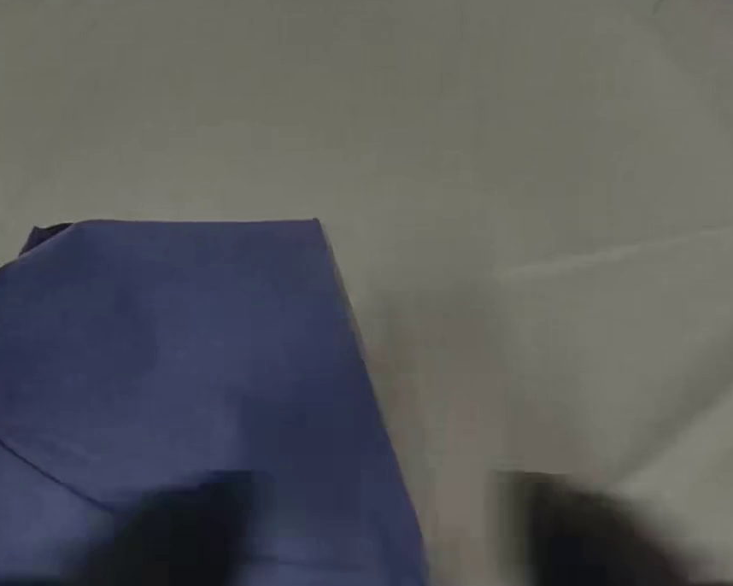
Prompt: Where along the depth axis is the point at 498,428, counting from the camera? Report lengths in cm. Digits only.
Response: 16.4

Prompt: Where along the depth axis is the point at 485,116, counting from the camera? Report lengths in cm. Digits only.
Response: 26.4

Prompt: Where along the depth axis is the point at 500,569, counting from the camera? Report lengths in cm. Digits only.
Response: 13.7

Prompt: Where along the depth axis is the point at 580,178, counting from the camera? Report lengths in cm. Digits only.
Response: 23.3

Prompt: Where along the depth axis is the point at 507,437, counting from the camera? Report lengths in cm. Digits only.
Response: 16.2

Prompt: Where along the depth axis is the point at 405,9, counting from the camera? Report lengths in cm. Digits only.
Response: 36.0

